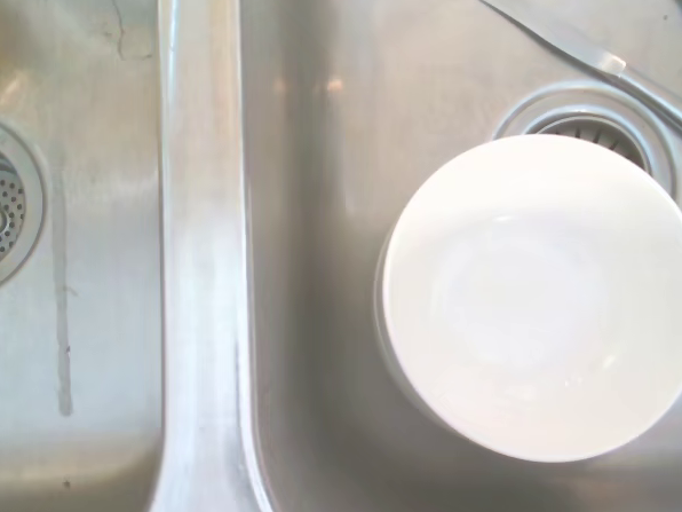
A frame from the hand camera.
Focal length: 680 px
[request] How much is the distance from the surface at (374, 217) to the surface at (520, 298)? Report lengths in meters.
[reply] 0.127 m
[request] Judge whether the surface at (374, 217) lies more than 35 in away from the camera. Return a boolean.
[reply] false
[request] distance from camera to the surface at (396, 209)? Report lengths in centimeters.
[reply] 43.6 cm
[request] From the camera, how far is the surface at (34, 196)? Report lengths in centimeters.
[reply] 43.5 cm
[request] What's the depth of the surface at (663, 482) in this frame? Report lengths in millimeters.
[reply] 392 mm
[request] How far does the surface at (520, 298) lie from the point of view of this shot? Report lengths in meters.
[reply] 0.337 m
